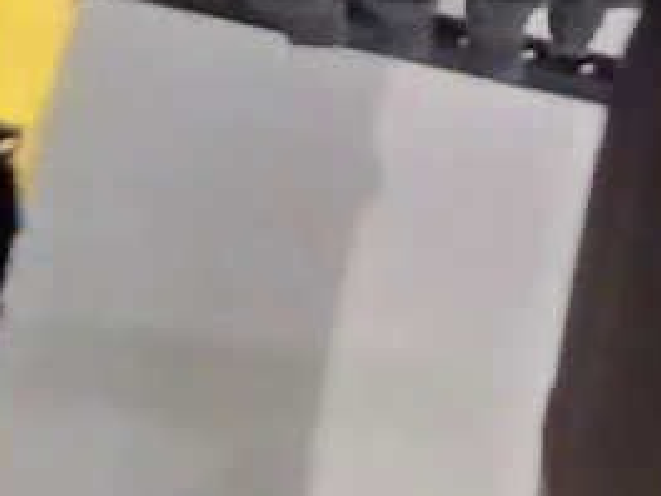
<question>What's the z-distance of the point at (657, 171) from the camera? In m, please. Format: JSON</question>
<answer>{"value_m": 0.051}</answer>
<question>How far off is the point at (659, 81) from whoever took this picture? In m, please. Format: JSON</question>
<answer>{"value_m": 0.049}</answer>
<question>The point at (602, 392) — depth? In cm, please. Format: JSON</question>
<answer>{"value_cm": 6.1}</answer>
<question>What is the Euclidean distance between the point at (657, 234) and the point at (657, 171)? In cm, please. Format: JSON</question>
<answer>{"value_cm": 0.5}</answer>
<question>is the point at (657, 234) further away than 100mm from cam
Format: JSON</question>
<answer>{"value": false}</answer>
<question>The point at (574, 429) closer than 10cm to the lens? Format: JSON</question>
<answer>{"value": true}</answer>
